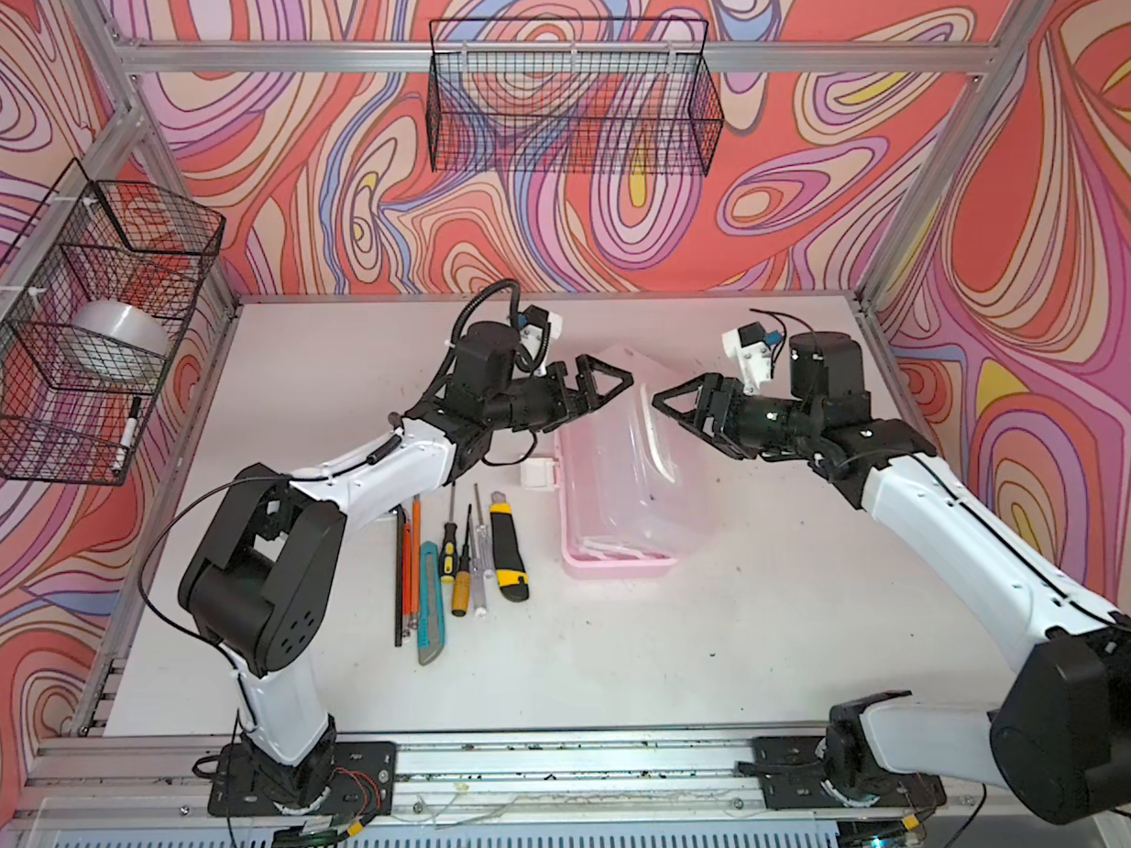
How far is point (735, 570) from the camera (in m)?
0.904
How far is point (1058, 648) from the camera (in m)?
0.417
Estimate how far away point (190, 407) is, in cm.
113.5
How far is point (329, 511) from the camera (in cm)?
49.0
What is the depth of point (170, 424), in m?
1.080
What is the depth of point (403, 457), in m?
0.602
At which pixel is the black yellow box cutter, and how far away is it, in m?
(513, 579), 0.887 m
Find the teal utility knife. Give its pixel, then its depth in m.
(431, 633), 0.839 m
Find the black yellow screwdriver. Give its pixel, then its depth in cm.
(448, 555), 89.7 cm
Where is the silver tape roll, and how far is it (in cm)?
(127, 321), 75.1 cm
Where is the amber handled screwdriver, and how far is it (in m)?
(461, 594), 0.866 m
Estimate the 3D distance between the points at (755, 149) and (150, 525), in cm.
108.4
